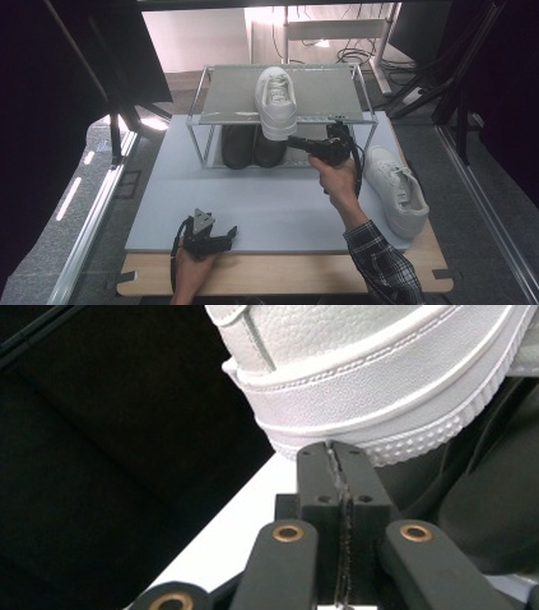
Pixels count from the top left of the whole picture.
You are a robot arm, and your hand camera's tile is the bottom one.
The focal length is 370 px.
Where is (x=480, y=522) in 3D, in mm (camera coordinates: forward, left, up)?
(255, -151, -46)

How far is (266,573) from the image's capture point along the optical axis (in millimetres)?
61

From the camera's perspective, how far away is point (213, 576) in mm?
455

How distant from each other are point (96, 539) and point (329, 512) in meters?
1.241

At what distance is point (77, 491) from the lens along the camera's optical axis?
1123 millimetres

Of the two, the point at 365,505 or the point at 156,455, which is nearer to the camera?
the point at 365,505

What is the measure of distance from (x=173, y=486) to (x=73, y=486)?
0.961 feet

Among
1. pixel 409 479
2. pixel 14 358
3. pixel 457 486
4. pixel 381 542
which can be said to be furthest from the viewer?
pixel 14 358

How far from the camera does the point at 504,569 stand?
0.236m

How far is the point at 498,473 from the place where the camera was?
273 millimetres

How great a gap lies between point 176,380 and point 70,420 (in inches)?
12.60

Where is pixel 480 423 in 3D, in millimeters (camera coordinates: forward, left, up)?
(304, -181, 29)

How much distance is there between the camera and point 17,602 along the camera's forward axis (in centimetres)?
107.8

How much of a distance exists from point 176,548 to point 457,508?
46.44 inches

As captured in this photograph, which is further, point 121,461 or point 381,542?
point 121,461

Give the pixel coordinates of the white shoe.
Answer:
[379, 324]

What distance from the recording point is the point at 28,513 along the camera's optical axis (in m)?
1.062

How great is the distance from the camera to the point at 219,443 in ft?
4.334
